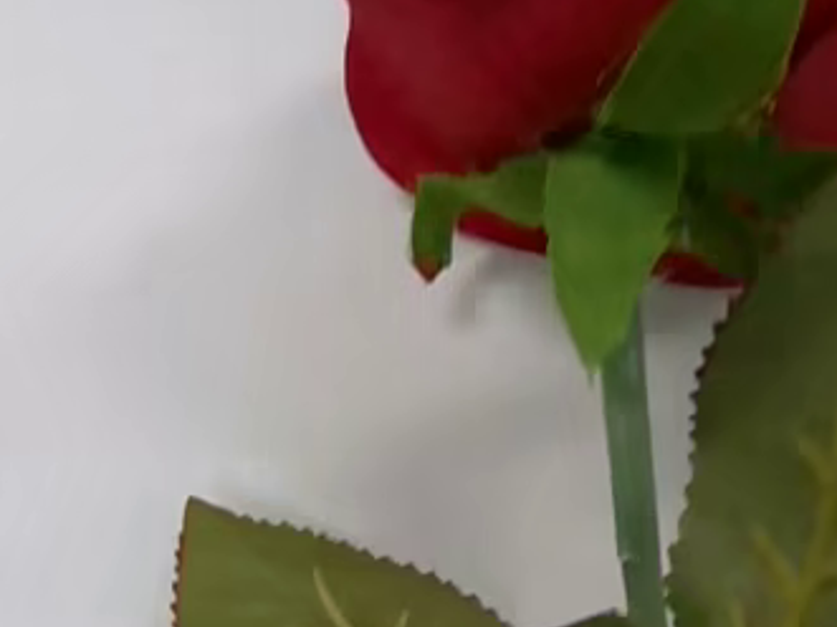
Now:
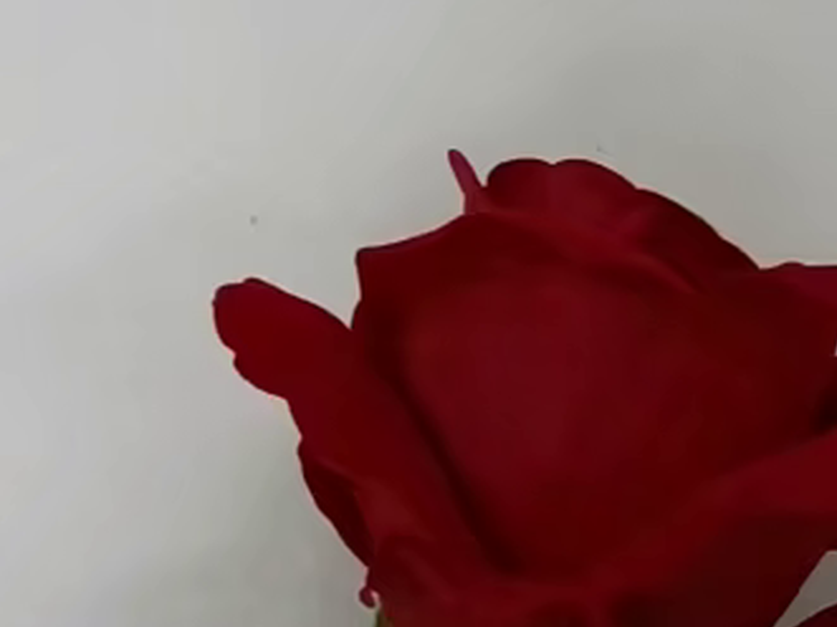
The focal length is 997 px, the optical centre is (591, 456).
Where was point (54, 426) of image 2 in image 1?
out of view
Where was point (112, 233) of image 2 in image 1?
[61, 618]
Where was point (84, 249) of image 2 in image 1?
out of view
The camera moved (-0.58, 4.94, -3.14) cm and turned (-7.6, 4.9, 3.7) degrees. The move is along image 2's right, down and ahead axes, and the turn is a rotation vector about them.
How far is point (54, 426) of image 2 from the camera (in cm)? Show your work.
Match in image 1: out of view, so can't triangulate
Estimated depth ~ 16.8 cm
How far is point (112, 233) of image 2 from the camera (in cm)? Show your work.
Match in image 1: (61, 618)
Lens distortion: small
Corrected for the turn = (61, 618) rotated by (7.6, -4.9, -3.7) degrees = (-37, 527)
Shift in y = 527 - 233 = 294 px
Pixels from centre = 527 - 456 = 71 px
Depth = (focal length * move down - pixels from centre * move ahead) / shift = (997 * 4.94 - 71 * (-3.14)) / 294 = (4925.18 - (-222.94)) / 294 = 5148.12 / 294 = 17.5 cm
